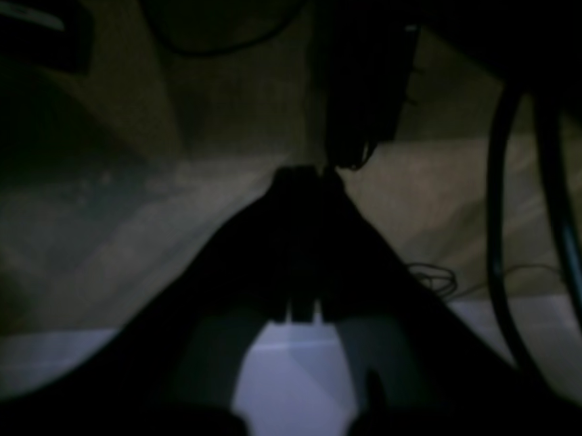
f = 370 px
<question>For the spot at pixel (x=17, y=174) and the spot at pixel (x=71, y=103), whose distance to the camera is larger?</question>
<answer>the spot at pixel (x=17, y=174)</answer>
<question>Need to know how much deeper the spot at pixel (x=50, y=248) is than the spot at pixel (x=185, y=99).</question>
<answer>25.9 centimetres</answer>
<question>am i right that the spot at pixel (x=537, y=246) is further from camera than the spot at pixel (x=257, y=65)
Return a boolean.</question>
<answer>true</answer>
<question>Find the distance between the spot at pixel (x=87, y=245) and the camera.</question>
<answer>84.5 centimetres</answer>
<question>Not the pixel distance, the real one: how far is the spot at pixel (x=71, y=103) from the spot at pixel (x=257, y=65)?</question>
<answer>30.6 centimetres</answer>
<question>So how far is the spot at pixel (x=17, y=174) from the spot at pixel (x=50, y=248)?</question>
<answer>22.4 centimetres</answer>
